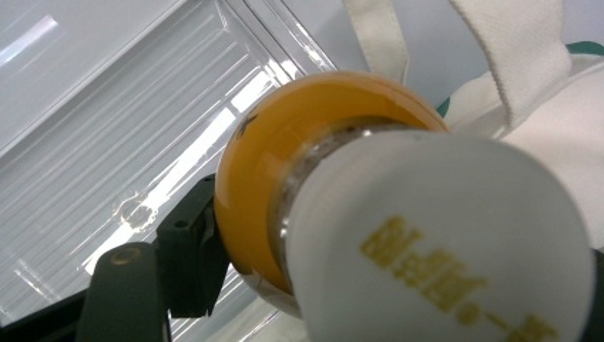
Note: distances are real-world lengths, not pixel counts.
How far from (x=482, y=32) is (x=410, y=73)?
0.388ft

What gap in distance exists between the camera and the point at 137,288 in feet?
0.220

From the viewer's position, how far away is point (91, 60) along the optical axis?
181 mm

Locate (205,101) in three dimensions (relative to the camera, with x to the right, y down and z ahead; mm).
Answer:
(-59, -43, 189)

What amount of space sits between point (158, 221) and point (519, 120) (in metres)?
0.191

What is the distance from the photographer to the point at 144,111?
186 mm

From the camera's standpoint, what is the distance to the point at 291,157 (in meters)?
0.079

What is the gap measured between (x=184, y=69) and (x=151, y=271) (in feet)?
0.482

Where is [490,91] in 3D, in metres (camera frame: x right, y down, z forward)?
(0.094, -0.040, 0.153)

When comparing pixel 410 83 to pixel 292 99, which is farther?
pixel 410 83

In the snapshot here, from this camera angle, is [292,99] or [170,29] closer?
[292,99]

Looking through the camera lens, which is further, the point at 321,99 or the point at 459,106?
the point at 459,106

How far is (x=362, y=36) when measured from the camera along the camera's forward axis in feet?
0.575

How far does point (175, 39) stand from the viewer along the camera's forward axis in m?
0.185

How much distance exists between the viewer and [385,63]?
183 mm

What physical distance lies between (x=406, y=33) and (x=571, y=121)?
0.102 meters

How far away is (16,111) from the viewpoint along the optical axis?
17.9 centimetres

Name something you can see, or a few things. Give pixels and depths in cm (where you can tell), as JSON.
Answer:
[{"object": "bottle", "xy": [371, 214]}, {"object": "bag handle", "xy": [513, 49], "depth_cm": 8.6}]
